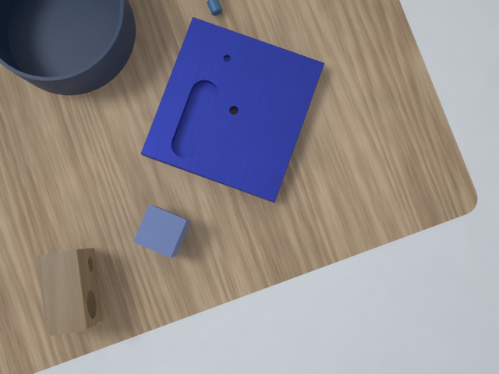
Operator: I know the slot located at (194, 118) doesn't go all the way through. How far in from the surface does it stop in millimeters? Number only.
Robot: 8
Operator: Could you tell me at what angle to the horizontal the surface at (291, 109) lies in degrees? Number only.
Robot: 0
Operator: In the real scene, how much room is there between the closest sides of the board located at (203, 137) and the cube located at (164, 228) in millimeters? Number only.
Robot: 37
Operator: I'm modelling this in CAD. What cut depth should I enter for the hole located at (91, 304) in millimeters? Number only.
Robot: 6
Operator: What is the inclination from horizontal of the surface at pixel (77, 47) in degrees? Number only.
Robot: 0
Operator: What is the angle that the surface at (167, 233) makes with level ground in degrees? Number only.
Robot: 0
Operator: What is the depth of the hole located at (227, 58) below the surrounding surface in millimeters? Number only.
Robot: 5
